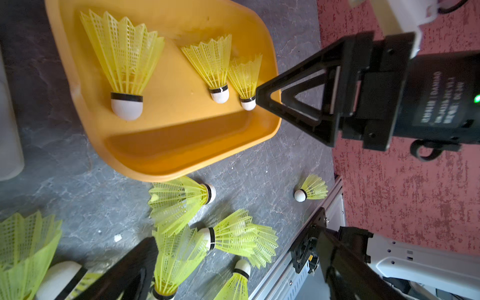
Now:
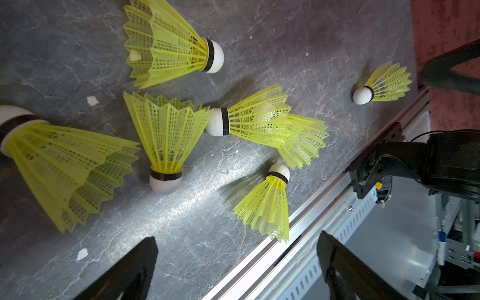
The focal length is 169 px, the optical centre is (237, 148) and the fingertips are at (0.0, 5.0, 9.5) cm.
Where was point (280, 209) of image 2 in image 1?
[242, 298]
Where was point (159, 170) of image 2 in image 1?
[163, 294]
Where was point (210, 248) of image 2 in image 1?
out of view
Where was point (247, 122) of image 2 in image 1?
[227, 237]
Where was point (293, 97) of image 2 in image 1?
[255, 203]
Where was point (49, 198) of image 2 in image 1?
out of view
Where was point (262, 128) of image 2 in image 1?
[237, 242]
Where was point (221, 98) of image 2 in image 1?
[208, 215]
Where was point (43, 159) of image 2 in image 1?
out of view
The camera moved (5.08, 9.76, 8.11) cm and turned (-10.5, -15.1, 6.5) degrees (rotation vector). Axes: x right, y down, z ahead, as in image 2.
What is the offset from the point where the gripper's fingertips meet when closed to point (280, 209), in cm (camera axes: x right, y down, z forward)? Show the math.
Same point in image 1: (242, 298)
Lens distortion: small, but non-square pixels can throw off triangulation
Depth by eye ~ 17.1 cm
Right of the camera ~ 4.3 cm
Down from the camera ~ 5.8 cm
From the fingertips = (right, down, depth) - fingertips = (4.3, 5.8, 17.1) - (0.0, 5.0, 9.5) = (4.3, 0.8, 7.6) cm
Between the fingers? no
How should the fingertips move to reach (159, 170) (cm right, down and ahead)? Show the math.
Same point in image 1: (163, 294)
Lens distortion: small, but non-square pixels can throw off triangulation
Depth by eye ~ 13.7 cm
Right of the camera = (x - centre x) * depth / focal length = (159 - 237) * 13.7 / 169 = -6.3 cm
Down from the camera = (y - centre y) * depth / focal length = (170 - 148) * 13.7 / 169 = 1.8 cm
From the fingertips = (right, down, depth) - fingertips = (-6.3, 1.8, 13.7) - (0.0, 5.0, 9.5) = (-6.3, -3.2, 4.2) cm
Between the fingers? no
